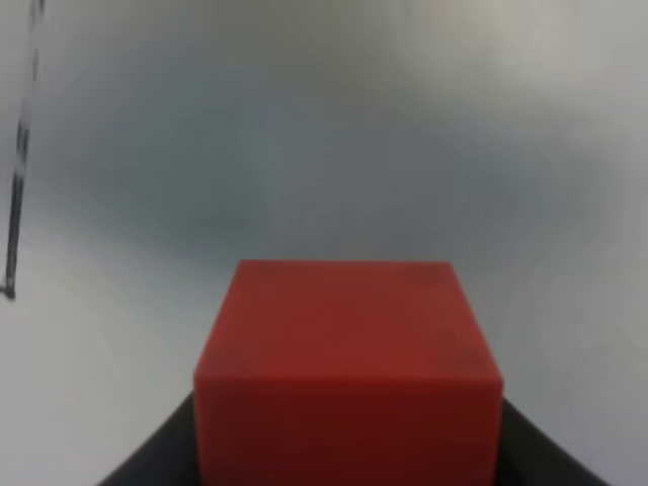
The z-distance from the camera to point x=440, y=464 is 0.089 metres.
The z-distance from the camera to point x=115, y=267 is 0.164 metres.
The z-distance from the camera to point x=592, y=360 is 0.176 metres.
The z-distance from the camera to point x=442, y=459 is 0.089 metres.
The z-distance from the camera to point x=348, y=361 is 0.089 metres.
